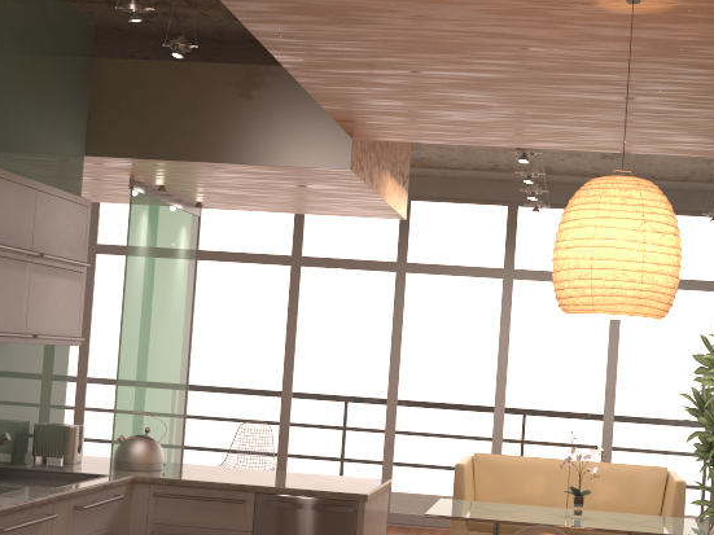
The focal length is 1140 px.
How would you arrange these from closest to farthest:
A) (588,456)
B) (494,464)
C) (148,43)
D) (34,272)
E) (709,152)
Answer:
(34,272) < (709,152) < (148,43) < (588,456) < (494,464)

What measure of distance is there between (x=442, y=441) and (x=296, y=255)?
2.26 metres

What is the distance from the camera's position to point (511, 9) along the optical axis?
12.9ft

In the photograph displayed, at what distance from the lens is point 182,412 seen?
876cm

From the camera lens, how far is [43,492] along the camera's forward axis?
16.4 ft

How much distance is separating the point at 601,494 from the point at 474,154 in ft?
10.2

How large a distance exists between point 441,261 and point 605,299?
737 cm

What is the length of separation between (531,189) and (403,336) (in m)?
2.38

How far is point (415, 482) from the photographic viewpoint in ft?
35.0

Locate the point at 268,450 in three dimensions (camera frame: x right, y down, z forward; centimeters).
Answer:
(-82, 170, 1067)

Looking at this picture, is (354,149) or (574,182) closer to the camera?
(354,149)

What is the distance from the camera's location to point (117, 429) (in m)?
7.55

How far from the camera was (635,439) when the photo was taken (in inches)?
407

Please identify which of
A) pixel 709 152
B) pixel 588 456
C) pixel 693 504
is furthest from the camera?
pixel 693 504

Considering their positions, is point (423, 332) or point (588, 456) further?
point (423, 332)

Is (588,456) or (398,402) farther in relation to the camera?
(398,402)

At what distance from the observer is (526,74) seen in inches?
187

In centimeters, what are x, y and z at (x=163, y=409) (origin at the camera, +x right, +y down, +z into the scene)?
(-139, 103, 837)

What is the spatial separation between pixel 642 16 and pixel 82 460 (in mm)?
4046

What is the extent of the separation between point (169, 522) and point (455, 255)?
5.52 m

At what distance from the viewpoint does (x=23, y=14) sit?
605 centimetres

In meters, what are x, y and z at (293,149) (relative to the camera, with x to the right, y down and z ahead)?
(-0.35, -0.66, 6.59)

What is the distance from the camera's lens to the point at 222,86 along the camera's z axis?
6699 mm
